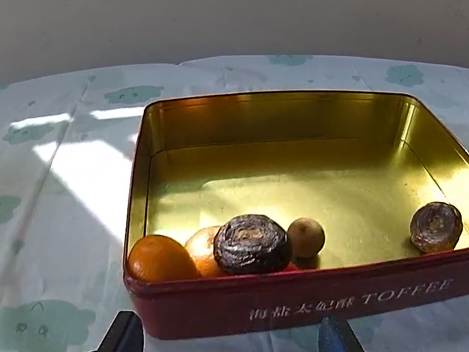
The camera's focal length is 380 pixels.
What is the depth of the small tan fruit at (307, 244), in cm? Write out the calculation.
True size: about 2.6 cm
Opposite edges: (302, 217), (311, 259)
Apparent size = sqrt((311 - 302)^2 + (259 - 217)^2) = 43 px
Depth = focal length * true size / apparent size = 380 * 2.6 / 43 = 23.0 cm
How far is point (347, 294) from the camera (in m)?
0.183
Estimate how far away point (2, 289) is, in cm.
21.9
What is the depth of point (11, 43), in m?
0.518
